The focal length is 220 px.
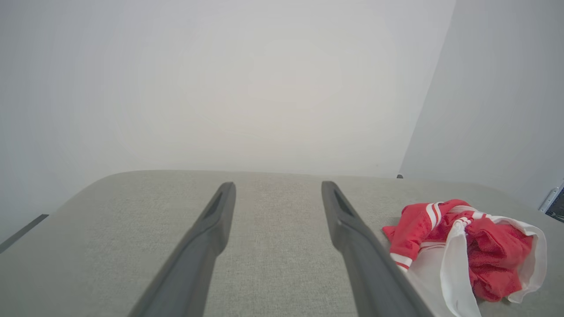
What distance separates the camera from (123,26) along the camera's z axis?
0.539 meters

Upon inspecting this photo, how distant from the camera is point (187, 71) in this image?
23.99 inches

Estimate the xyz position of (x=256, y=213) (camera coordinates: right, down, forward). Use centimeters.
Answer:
(-4.1, 9.8, 34.6)

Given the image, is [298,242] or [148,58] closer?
[298,242]

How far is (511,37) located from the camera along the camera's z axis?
648 millimetres

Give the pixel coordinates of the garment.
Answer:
(467,251)

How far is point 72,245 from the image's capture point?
0.282 metres

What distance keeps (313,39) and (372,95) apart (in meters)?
0.259

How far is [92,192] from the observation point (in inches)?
15.65

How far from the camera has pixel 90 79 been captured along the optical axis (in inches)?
23.18

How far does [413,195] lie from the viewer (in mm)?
405

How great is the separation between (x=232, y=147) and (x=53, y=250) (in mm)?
491

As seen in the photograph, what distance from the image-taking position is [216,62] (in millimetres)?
607

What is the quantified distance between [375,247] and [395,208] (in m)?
0.348

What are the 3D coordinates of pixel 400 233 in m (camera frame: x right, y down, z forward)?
(0.158, 0.108, 0.284)

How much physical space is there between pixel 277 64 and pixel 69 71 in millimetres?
584

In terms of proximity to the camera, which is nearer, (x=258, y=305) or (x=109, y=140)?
(x=258, y=305)

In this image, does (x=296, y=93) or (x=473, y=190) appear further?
(x=296, y=93)
